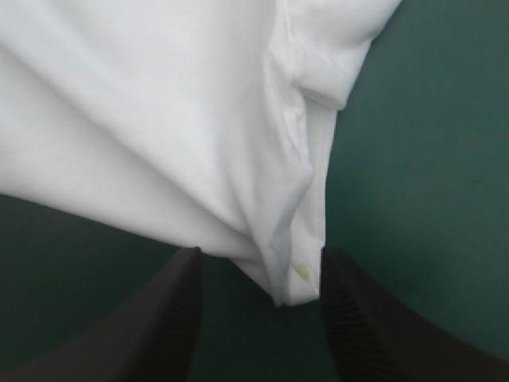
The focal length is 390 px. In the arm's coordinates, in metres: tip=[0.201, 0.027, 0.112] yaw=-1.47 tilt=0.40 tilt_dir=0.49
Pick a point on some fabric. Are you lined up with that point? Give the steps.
Fabric: pixel (170, 121)
Going straight down, the gripper lands at: (260, 270)
Error right in the image ≈ -0.042 m
Error up in the image ≈ 0.052 m
Image right, in the arm's axes = (cos(yaw), sin(yaw)) = (cos(-1.47), sin(-1.47)) = (0.101, -0.995)
Image up, in the arm's axes = (-sin(yaw), cos(yaw)) = (0.995, 0.101)
Move = error right × image right + error up × image up = -0.042 × (0.101, -0.995) + 0.052 × (0.995, 0.101) = (0.047, 0.047) m
New position = tip + move = (0.201, 0.027) + (0.047, 0.047) = (0.248, 0.074) m
Distance to move = √(0.047² + 0.047²) = 0.066 m
Lined up (within 0.02 m)? 0.066 ≥ 0.02, so no
